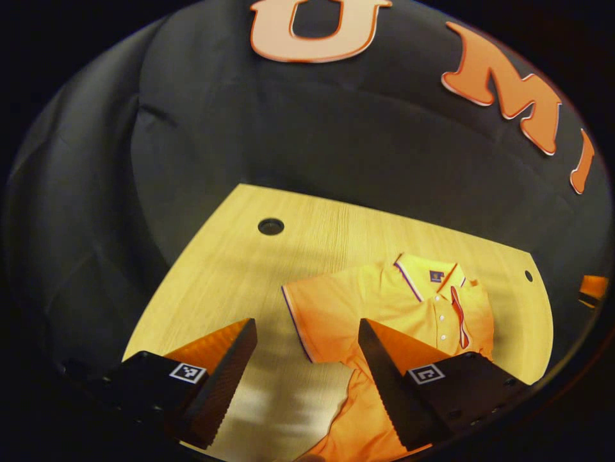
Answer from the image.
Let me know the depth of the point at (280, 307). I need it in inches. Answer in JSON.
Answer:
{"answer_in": 11.4}
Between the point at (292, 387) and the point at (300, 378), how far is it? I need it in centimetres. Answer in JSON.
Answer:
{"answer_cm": 1.8}
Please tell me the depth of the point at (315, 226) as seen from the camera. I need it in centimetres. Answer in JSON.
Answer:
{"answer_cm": 43.9}
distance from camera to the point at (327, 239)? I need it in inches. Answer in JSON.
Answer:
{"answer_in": 16.3}
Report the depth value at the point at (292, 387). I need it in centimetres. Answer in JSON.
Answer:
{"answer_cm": 19.3}
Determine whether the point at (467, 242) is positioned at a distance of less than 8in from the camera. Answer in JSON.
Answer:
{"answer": false}
